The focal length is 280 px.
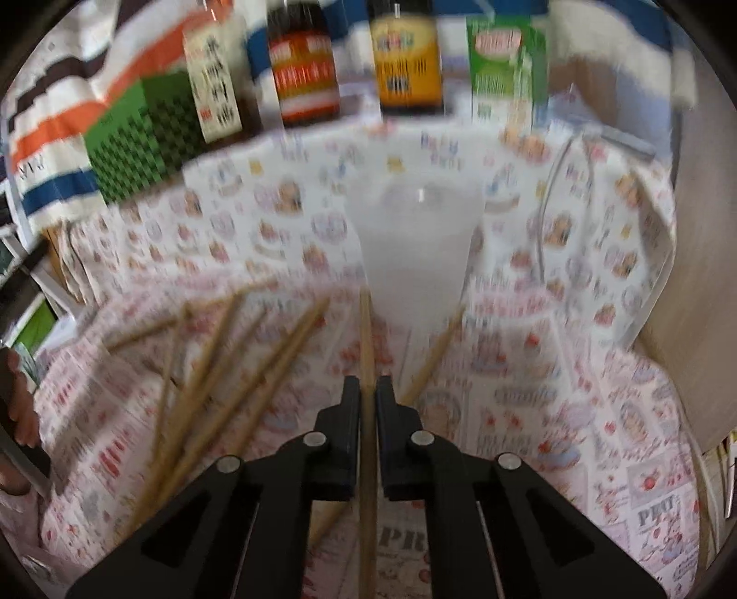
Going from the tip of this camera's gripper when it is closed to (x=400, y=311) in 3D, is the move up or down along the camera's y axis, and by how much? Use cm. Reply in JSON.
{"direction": "up", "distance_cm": 3.6}

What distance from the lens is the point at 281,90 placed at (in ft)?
0.654

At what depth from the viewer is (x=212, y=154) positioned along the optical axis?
0.246 meters

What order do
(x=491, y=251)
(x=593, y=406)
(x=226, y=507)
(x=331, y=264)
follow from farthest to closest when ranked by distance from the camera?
(x=331, y=264), (x=491, y=251), (x=593, y=406), (x=226, y=507)

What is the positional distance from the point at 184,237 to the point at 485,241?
0.355m

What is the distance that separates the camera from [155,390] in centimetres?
19.0

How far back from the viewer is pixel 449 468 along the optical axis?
0.065 m

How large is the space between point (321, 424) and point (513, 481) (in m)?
0.062

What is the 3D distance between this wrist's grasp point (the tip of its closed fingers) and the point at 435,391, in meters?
0.064

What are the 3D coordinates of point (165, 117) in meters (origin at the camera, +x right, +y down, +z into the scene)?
(-0.216, -0.209, 0.190)

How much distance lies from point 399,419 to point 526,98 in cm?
24.7

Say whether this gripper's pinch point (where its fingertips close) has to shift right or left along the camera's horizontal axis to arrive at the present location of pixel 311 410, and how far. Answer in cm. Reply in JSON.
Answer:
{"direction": "left", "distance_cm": 3.7}

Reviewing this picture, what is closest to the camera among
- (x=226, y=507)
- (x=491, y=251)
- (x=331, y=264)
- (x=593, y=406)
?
(x=226, y=507)

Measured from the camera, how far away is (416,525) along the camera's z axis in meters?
0.111

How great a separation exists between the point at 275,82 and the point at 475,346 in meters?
0.300

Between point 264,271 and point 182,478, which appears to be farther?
point 264,271

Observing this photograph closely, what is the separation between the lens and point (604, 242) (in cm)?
20.0

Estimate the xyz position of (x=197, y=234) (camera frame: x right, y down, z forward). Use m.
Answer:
(-0.212, -0.095, 0.299)

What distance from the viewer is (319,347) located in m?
0.215

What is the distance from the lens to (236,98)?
209 mm

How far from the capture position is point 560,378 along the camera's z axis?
15.7 cm

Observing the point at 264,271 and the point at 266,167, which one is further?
the point at 264,271

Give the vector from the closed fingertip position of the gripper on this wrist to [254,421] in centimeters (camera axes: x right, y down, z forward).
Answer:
(-7.5, 3.7, 3.7)

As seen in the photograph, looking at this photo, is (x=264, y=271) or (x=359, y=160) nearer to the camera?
(x=359, y=160)

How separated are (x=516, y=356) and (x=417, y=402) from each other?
83 millimetres

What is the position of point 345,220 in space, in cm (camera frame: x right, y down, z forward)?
(-2.0, -8.6, 25.8)

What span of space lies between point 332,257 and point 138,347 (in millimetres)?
244
